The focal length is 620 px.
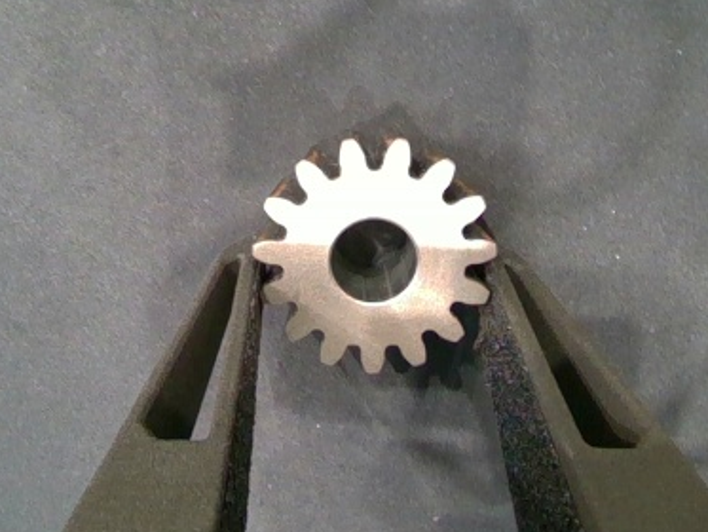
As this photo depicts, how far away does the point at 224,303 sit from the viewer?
108 millimetres

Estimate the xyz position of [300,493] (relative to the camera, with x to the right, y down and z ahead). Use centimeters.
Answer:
(-1.3, 5.4, 14.6)

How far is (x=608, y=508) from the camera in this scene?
0.070 m

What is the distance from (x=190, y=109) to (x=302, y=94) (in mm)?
23

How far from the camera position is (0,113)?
121mm

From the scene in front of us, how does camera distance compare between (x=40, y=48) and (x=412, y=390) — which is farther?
(x=412, y=390)

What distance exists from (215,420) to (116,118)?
0.240 ft

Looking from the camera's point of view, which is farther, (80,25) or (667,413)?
(667,413)

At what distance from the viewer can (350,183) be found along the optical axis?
107 mm

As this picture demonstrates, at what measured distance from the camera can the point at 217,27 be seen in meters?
0.118

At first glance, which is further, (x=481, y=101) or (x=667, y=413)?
(x=667, y=413)

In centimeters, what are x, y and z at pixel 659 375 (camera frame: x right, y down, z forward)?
(6.7, 2.4, 14.0)

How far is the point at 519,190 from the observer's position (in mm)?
127

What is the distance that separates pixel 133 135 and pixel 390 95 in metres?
0.052

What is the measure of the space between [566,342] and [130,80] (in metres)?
0.094

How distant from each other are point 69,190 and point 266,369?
0.187 ft

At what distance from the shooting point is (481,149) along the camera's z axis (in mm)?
125

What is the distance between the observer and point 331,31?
11.8 centimetres

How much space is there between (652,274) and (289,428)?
3.38 inches

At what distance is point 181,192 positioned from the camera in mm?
126

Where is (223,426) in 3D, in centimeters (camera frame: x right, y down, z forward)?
(-1.7, 2.0, 7.6)
